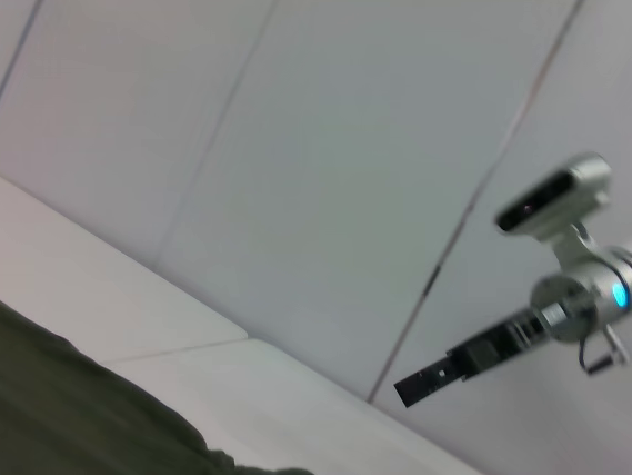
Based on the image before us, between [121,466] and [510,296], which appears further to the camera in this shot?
[510,296]

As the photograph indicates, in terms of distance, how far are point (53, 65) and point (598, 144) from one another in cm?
79.3

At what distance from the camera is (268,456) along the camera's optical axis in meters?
0.58

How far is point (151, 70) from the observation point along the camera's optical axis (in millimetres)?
995

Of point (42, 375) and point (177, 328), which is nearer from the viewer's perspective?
point (42, 375)

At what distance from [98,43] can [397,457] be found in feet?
2.42

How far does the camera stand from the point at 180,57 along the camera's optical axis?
0.98 m

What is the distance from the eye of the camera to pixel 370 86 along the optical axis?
2.883 ft

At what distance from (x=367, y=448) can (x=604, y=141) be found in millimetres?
434

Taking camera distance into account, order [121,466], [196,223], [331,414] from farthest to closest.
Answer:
[196,223] > [331,414] > [121,466]

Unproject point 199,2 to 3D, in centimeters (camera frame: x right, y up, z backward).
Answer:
(-16.6, 33.4, -97.3)

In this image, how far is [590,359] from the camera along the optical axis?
0.77m

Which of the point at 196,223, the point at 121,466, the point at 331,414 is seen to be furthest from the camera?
the point at 196,223

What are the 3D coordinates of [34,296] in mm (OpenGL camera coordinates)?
(-283, -59, -685)

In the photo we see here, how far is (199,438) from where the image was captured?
526 mm

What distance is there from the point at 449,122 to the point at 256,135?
0.866 feet

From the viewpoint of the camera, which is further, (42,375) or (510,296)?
(510,296)

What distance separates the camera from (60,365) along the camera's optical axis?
54.3 centimetres

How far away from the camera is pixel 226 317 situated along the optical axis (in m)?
0.94

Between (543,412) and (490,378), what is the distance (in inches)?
2.68

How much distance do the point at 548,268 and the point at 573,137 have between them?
154 millimetres

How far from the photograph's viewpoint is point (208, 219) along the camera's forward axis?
95.3 centimetres

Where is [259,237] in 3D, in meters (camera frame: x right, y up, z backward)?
(-0.078, 0.000, -0.924)
